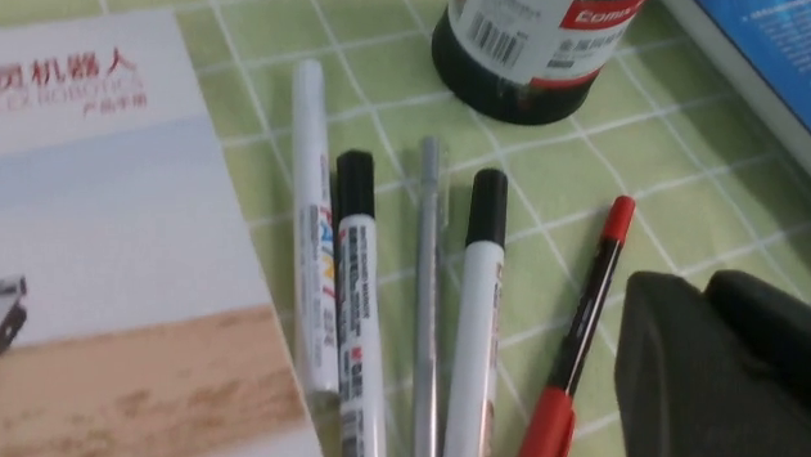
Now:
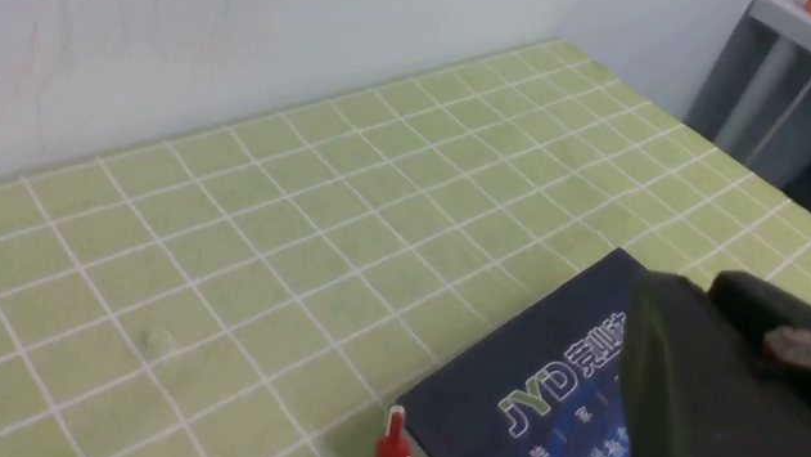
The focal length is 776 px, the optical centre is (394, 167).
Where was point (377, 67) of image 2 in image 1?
out of view
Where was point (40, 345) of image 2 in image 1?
out of view
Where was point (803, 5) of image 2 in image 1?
out of view
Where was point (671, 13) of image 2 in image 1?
out of view
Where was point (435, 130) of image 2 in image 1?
out of view
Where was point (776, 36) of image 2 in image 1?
out of view
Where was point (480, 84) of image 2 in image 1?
out of view
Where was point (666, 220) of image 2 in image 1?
out of view
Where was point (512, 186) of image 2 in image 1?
out of view
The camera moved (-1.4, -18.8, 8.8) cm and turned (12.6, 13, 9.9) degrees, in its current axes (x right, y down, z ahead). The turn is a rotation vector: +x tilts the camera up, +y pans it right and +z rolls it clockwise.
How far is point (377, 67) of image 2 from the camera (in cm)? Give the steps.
Same point in image 1: out of view, so can't triangulate
Depth: about 67.6 cm
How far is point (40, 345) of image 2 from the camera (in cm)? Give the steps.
Same point in image 1: out of view, so can't triangulate
Depth: about 41.1 cm
